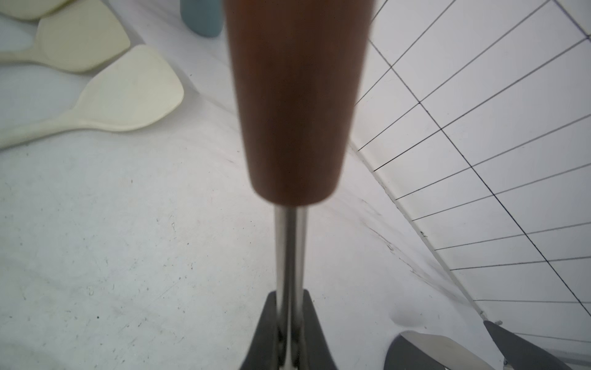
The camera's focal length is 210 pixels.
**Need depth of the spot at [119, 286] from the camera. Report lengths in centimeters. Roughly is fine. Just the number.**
20

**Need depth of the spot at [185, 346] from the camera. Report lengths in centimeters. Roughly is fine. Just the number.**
21

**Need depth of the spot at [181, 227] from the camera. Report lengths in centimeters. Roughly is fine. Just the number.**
24

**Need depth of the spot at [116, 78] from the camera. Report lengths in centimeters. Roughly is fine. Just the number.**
25

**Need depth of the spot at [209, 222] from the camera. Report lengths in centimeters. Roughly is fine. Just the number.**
26

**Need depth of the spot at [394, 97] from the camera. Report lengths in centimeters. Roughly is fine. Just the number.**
39

